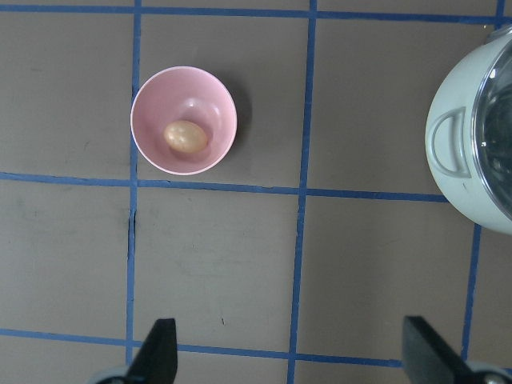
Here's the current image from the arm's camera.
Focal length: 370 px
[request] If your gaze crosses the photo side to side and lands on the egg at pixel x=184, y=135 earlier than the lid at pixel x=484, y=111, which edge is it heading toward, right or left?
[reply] right
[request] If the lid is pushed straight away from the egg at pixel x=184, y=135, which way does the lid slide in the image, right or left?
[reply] right
